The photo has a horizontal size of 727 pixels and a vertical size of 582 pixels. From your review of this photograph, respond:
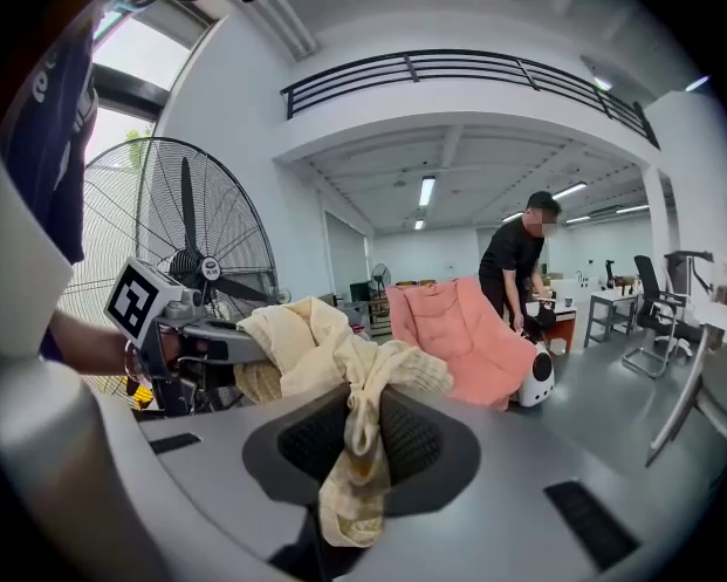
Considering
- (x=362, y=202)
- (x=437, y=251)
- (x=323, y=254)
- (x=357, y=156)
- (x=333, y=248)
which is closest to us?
(x=357, y=156)

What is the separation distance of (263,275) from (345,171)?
2298mm

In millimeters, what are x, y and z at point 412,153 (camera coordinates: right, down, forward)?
(719, -2021, 2187)

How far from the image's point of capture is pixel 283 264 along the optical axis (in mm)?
1812

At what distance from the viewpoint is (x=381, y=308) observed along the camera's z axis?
4345 mm

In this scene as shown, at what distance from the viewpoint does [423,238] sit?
583.0 centimetres

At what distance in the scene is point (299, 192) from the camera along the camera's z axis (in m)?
2.17

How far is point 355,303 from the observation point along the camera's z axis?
2.77m

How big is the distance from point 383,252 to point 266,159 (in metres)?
4.89

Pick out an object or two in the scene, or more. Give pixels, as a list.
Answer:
- cloth [349,379]

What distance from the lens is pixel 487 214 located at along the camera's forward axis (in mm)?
5097

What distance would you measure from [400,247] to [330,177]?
381.6cm

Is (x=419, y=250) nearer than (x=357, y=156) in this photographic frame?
No

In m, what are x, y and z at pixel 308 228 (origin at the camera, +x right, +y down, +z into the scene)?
(-0.783, -0.887, 2.390)

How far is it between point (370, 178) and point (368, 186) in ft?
1.09

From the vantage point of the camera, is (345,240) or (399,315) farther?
(345,240)

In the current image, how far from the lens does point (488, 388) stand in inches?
25.21

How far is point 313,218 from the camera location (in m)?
2.54
